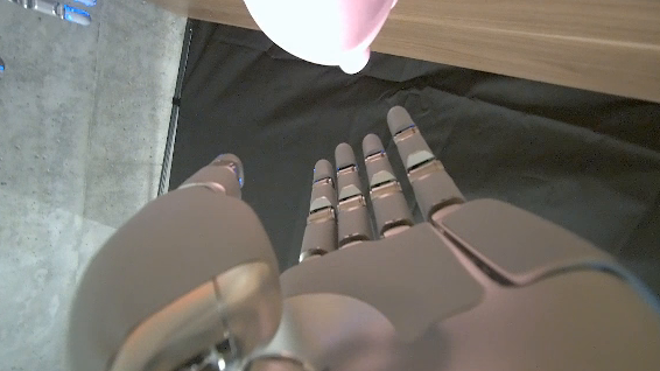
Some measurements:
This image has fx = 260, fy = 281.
Q: Which is nearer to us in this shot, point (471, 92) or point (525, 18)?
A. point (471, 92)
B. point (525, 18)
A: B
Q: Point (290, 151) is how far from the camera?
A. 71 centimetres
B. 19 centimetres
C. 46 centimetres
D. 30 centimetres
A: A
Q: Which is nearer in depth, point (85, 139) or point (547, 46)?
A. point (85, 139)
B. point (547, 46)
A: B
Q: Measure point (471, 92) to point (547, 46), straight line.
A. 29 centimetres
B. 16 centimetres
A: B
Q: How much distance separates the camera from point (464, 93)?
A. 87 centimetres
B. 52 centimetres
A: B
Q: Find the depth of point (554, 71).
A. 101 centimetres
B. 42 centimetres
C. 65 centimetres
A: B
